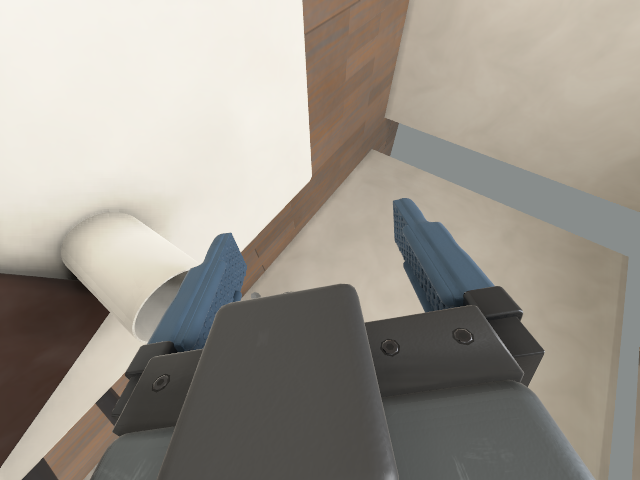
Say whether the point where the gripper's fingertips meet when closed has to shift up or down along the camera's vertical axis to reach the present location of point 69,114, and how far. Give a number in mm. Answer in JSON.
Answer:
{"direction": "up", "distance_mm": 81}

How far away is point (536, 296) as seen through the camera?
2.154 metres

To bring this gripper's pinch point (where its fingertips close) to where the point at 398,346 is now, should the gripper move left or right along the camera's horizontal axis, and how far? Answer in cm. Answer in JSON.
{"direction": "right", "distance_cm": 2.3}

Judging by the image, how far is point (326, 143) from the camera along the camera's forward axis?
2.104 m

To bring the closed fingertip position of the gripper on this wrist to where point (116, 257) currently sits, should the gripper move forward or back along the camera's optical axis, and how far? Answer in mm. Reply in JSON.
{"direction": "forward", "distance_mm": 31}

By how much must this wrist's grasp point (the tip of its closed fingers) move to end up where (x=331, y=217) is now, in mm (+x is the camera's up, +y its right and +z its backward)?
(222, 118, -2450)

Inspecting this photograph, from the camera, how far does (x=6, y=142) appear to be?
0.510 feet

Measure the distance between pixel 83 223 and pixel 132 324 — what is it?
9.9 cm

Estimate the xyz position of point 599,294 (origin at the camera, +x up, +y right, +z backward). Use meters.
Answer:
(-0.450, 2.309, -2.155)

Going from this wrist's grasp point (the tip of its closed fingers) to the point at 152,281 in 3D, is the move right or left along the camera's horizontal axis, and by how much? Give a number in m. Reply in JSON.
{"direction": "left", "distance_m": 0.112}

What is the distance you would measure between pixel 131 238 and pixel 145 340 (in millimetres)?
78

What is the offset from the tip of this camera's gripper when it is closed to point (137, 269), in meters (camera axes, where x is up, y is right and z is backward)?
(-0.023, -0.126, -0.026)

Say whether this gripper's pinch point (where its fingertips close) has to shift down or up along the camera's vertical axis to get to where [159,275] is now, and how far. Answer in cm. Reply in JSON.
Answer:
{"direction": "down", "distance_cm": 2.7}

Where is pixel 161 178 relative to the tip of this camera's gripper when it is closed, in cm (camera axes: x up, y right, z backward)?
(5.6, -14.8, -9.1)

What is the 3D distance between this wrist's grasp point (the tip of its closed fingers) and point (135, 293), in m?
0.128

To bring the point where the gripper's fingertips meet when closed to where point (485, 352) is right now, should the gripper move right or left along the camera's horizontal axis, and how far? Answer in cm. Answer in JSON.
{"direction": "right", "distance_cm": 4.1}

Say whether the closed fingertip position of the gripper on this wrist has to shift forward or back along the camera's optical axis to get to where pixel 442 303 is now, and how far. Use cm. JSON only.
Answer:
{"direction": "back", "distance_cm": 6.3}

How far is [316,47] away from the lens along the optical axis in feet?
4.773

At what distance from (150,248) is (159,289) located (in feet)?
0.210

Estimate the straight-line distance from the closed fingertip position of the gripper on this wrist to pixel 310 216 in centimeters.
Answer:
241.9
